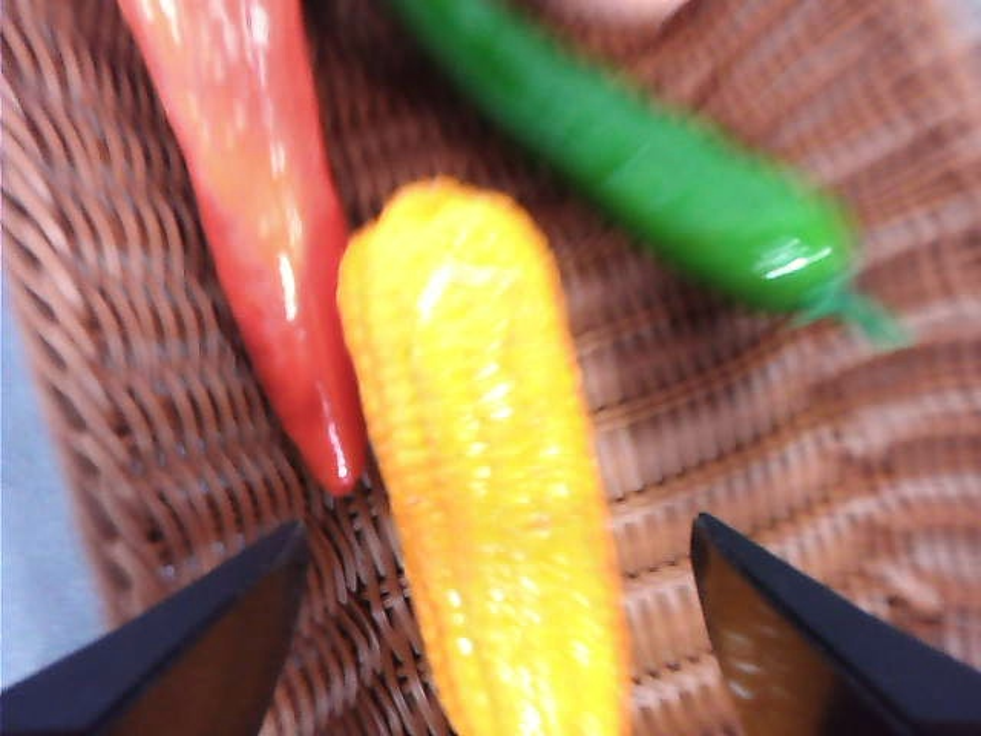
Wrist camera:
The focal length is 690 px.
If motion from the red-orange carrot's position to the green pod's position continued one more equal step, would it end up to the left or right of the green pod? Right.
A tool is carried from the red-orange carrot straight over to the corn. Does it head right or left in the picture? Right.
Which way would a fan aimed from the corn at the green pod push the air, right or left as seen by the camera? Right.
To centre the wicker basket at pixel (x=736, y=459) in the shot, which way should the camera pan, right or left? Right.
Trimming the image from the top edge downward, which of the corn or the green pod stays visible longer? The corn.
